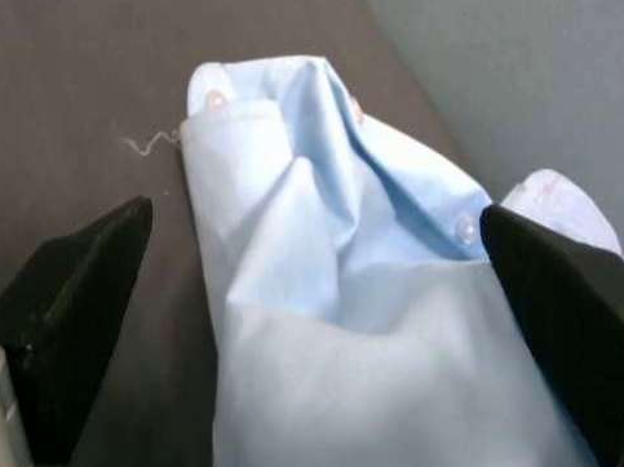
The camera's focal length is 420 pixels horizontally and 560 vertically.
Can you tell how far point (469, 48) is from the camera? around 42.3 centimeters
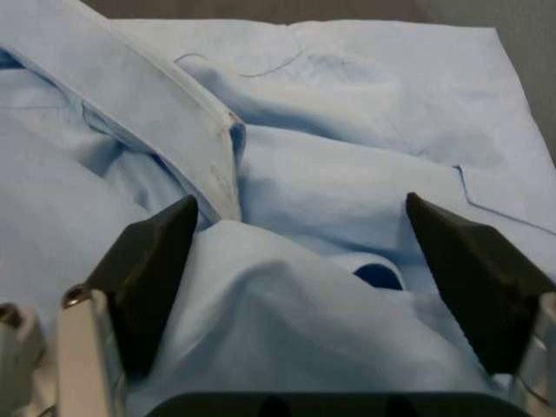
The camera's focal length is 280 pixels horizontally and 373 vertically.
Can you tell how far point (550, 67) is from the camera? around 29.9 centimeters
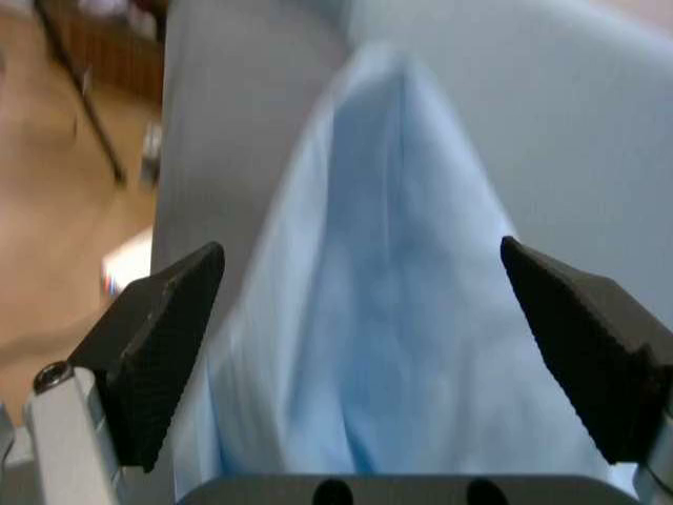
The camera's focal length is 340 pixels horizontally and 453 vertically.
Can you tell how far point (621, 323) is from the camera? around 7.8 centimeters
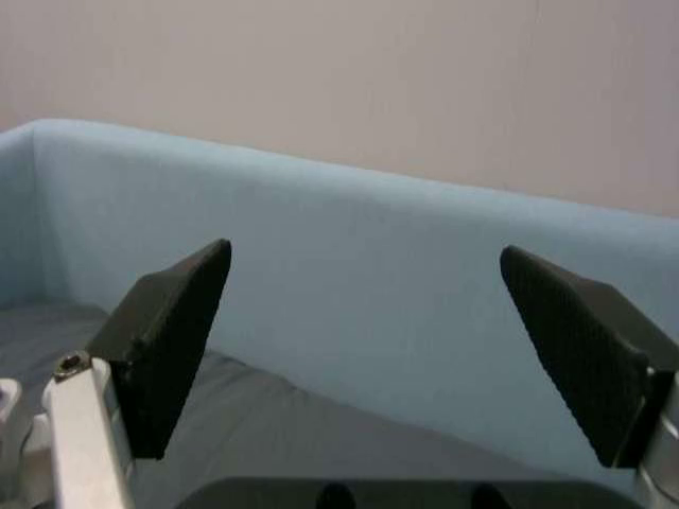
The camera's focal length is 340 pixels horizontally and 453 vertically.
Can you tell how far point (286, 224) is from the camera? around 72.6 centimeters
